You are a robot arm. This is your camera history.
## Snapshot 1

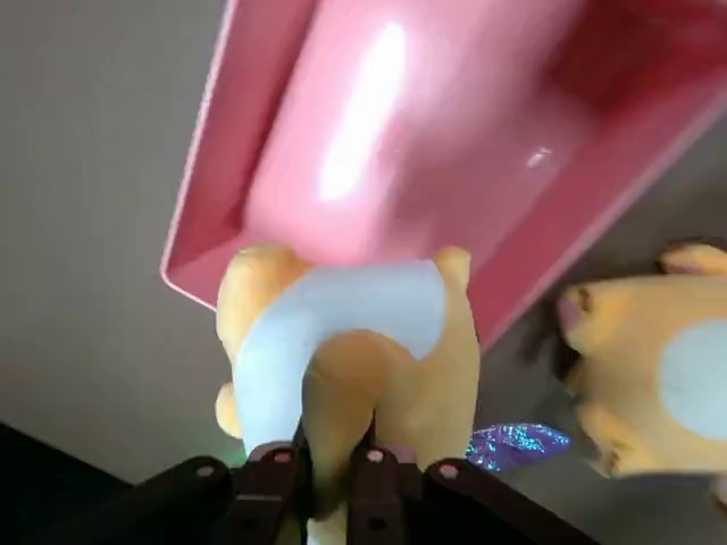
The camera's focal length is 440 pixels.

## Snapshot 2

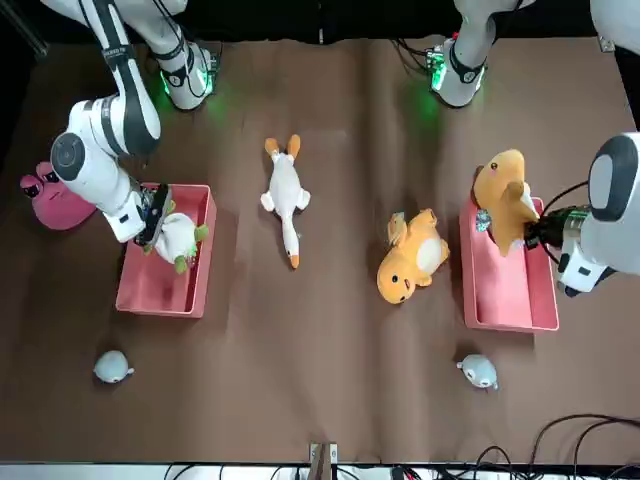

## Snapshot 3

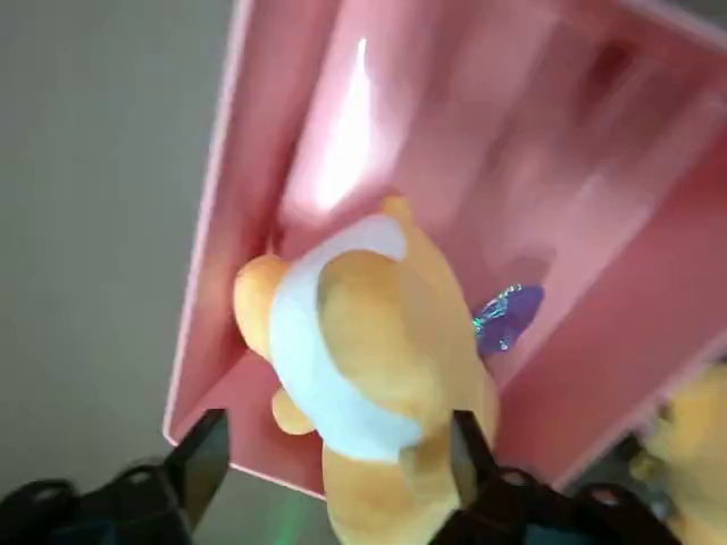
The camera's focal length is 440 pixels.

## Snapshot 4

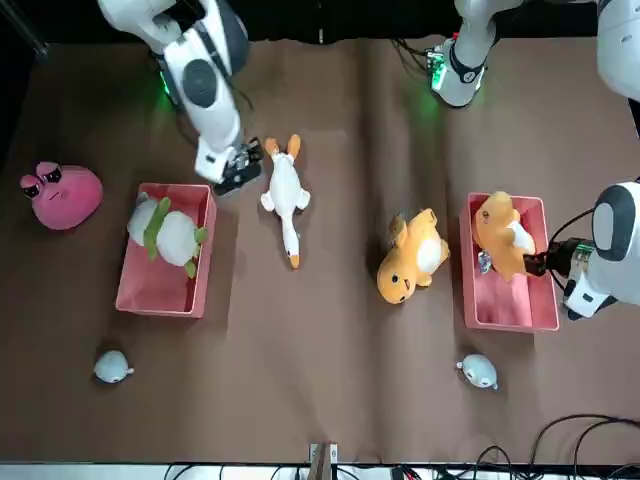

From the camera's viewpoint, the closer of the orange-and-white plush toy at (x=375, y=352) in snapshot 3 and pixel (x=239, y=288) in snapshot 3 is the orange-and-white plush toy at (x=375, y=352) in snapshot 3.
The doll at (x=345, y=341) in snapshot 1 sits 14 cm from the camera.
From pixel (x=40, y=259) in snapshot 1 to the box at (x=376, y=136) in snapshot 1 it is 44 cm.
